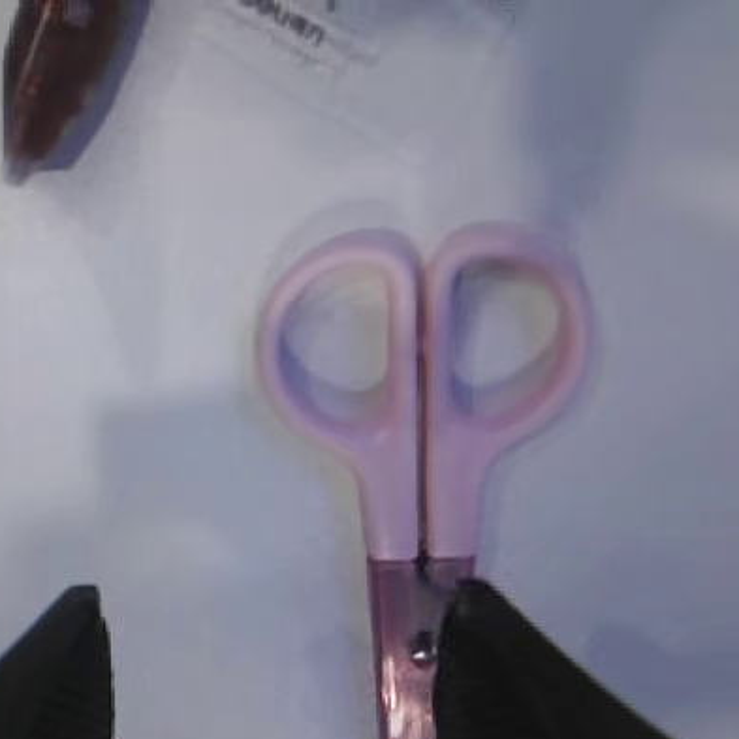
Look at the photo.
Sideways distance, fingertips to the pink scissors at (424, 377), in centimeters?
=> The TCP must translate sideways to align with the pink scissors at (424, 377), by 2.6 cm to the right.
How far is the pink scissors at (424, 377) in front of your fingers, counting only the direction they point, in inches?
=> Along the tool axis, the pink scissors at (424, 377) sits beyond the tool tip by 1.6 in.
